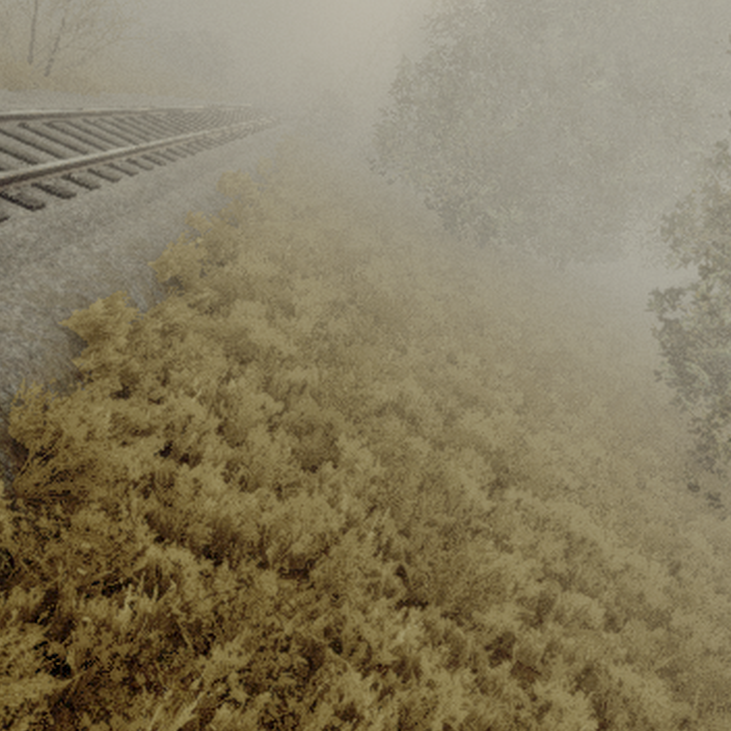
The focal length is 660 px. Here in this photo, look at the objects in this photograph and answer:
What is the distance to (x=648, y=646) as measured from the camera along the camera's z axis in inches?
240

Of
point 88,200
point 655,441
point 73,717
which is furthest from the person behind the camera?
point 655,441

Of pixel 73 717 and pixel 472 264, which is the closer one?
pixel 73 717

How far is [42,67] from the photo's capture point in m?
19.0

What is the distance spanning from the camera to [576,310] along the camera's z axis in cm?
2359

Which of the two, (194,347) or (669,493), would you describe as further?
(669,493)

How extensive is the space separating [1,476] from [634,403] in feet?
40.4

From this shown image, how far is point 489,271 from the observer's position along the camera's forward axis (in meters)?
23.4

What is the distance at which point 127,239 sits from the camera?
9157mm

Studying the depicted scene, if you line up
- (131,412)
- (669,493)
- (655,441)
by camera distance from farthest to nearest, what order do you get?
1. (655,441)
2. (669,493)
3. (131,412)

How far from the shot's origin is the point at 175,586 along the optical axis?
14.0 ft

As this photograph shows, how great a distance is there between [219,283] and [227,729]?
662 centimetres

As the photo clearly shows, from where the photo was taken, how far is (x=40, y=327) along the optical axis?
6.05m

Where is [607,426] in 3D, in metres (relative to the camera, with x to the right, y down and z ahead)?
(4.26, 1.05, 11.59)

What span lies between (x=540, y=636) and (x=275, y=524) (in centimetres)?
251

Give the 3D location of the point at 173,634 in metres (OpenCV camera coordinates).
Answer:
(-1.25, 1.74, 4.42)

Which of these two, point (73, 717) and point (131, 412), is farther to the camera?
point (131, 412)

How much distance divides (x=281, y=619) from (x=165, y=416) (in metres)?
2.43

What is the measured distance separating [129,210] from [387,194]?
22.1 metres

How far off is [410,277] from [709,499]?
27.0ft

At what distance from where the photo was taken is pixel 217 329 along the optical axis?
811 centimetres

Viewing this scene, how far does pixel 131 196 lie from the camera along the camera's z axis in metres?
10.8

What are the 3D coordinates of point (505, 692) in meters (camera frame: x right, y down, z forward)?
(1.06, 2.46, 5.06)
